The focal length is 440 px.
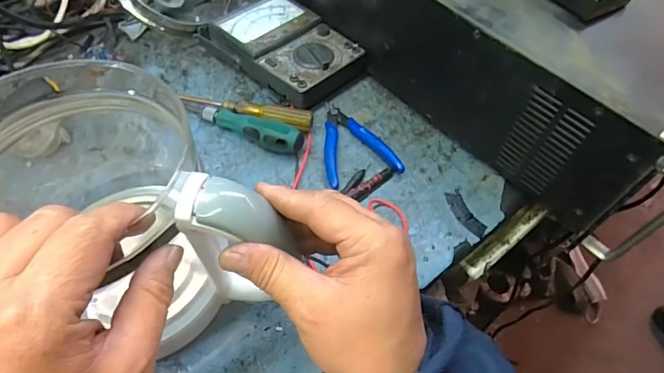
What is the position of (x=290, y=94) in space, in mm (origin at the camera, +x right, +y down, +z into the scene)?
(-47, -103, 492)

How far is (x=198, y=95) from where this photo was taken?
0.529 meters

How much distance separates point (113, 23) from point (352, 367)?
0.552m

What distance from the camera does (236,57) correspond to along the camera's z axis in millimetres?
522

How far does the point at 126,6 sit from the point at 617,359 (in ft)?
4.449

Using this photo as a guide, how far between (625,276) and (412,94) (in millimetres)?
1121

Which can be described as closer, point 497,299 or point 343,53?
point 343,53

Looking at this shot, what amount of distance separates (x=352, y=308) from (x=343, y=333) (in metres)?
0.014

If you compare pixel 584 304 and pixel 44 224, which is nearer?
pixel 44 224

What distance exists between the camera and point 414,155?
486mm

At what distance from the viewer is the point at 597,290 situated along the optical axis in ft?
4.062

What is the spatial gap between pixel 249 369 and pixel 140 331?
166 millimetres

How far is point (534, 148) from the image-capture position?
1.344 feet

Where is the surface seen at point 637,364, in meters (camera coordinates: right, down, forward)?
(0.802, 0.467, 1.145)

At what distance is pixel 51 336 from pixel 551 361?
120.2 cm

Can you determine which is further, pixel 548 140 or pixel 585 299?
pixel 585 299

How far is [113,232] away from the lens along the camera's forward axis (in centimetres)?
20.1

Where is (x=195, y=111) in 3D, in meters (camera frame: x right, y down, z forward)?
(-0.158, -0.087, 0.506)

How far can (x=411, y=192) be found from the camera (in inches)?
17.97

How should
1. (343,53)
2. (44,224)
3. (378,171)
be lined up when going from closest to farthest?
(44,224) < (378,171) < (343,53)

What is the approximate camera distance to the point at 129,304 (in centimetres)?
21.3

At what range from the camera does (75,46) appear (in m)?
0.564

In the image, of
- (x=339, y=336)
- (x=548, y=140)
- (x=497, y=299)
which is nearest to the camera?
(x=339, y=336)
